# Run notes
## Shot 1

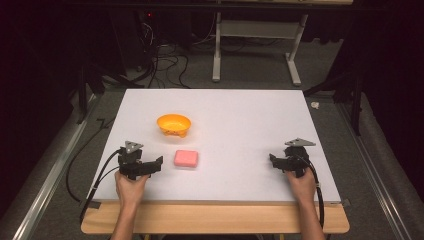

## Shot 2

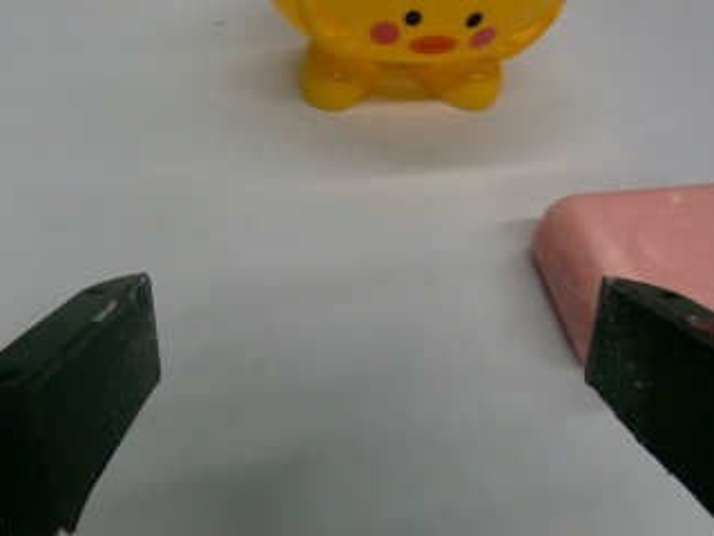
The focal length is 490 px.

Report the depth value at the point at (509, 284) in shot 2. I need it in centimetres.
16.9
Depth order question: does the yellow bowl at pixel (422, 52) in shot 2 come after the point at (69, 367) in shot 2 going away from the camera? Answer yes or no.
yes
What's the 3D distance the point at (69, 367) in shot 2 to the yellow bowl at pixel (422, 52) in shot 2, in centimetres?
15.5
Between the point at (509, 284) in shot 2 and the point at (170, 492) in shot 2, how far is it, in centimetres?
12.3
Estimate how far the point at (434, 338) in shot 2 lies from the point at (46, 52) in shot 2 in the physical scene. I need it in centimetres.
20.1
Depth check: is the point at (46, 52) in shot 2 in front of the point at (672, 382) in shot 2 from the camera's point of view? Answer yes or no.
no
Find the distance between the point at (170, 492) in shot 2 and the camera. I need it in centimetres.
12.2
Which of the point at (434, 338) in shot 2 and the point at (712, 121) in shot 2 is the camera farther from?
point at (712, 121) in shot 2
